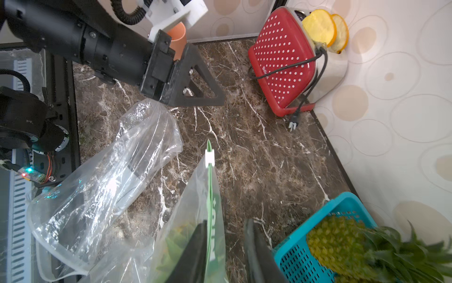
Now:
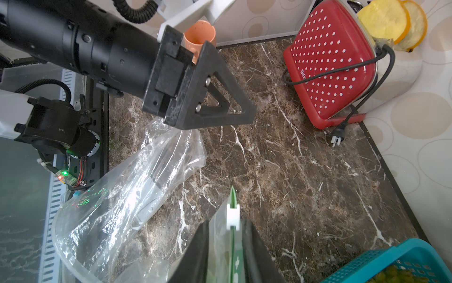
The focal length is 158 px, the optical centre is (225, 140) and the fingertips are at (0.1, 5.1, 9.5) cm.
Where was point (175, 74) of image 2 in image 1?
[166, 65]
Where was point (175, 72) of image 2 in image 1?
[166, 64]
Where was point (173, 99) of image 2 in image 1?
[166, 83]
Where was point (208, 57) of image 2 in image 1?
[191, 54]
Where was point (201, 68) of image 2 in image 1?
[186, 62]
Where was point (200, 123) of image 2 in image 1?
[186, 103]
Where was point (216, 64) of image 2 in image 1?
[197, 59]
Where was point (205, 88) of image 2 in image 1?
[189, 76]
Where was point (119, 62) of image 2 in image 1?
[118, 55]
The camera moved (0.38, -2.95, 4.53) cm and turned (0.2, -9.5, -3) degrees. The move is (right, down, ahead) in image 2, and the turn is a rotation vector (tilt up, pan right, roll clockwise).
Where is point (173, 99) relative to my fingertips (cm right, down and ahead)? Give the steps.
Match in image 1: (166, 83)
Lens distortion: small, but non-square pixels can throw off triangulation
Estimated depth: about 12.9 cm
Right of the camera: about -4.2 cm
Down from the camera: about -3.1 cm
Offset = (right, down, depth) - fingertips = (-4.2, -3.1, 12.9) - (0.1, 5.1, 9.5) = (-4.3, -8.2, 3.4) cm
Between the fingers? no
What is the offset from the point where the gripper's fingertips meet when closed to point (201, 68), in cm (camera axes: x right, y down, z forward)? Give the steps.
Match in image 1: (186, 62)
Lens distortion: small, but non-square pixels can throw off triangulation
Estimated depth: about 12.3 cm
Right of the camera: about -1.9 cm
Down from the camera: about -5.2 cm
Offset = (right, down, depth) - fingertips = (-1.9, -5.2, 12.3) - (0.1, 5.1, 9.5) = (-2.0, -10.3, 2.8) cm
Between the fingers? no
